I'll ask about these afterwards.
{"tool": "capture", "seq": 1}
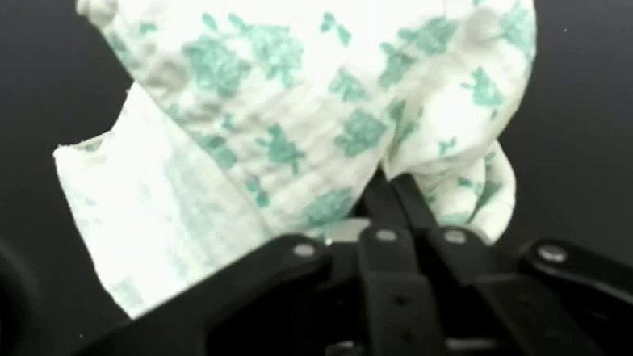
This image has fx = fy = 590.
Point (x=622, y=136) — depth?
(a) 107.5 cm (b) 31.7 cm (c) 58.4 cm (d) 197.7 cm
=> (b) 31.7 cm
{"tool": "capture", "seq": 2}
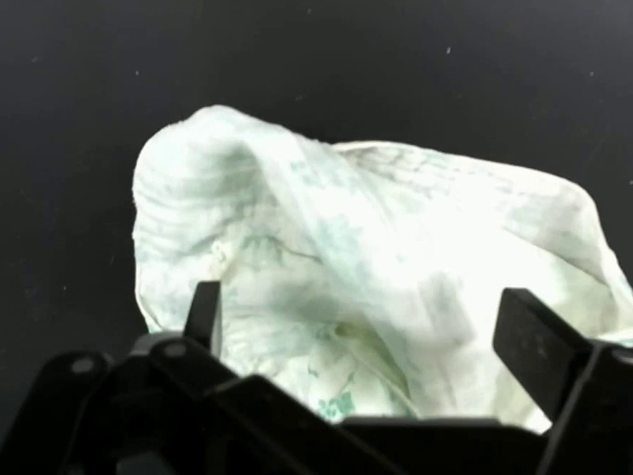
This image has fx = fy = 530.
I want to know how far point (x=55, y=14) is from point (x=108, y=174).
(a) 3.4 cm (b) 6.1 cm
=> (b) 6.1 cm
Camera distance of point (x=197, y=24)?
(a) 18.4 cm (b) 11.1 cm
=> (a) 18.4 cm
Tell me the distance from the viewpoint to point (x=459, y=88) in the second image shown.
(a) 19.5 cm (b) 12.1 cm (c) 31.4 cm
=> (a) 19.5 cm
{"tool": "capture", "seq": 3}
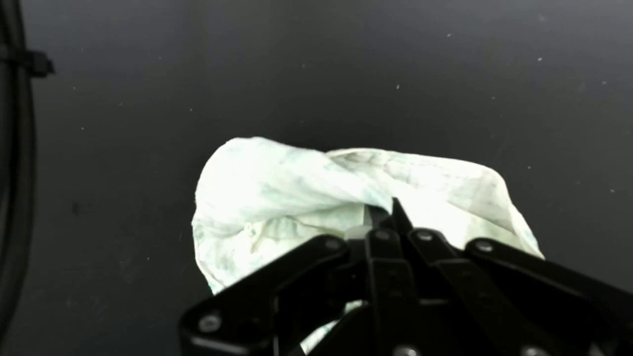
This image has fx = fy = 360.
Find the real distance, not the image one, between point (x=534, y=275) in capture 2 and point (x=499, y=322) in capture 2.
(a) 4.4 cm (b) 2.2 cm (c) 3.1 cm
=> (a) 4.4 cm
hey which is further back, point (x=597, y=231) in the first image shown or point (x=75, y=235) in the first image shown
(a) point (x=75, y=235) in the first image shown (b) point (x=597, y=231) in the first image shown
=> (a) point (x=75, y=235) in the first image shown
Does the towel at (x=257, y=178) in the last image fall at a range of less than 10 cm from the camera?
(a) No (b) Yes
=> (a) No
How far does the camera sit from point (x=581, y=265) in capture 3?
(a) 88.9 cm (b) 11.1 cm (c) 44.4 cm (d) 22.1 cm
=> (d) 22.1 cm
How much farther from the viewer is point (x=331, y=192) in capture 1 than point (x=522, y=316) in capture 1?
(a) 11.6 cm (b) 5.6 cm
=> (b) 5.6 cm
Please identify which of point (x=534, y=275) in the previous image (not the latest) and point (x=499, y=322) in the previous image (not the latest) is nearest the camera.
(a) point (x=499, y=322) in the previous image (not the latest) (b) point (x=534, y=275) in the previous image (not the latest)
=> (a) point (x=499, y=322) in the previous image (not the latest)
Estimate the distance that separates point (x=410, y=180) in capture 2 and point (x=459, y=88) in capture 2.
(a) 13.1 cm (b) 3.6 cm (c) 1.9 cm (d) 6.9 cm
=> (b) 3.6 cm
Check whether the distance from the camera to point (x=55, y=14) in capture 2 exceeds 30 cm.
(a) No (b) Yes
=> (a) No
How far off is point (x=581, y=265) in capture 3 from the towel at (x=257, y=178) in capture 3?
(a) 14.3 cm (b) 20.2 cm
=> (b) 20.2 cm
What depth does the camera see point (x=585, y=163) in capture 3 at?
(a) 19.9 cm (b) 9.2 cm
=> (a) 19.9 cm
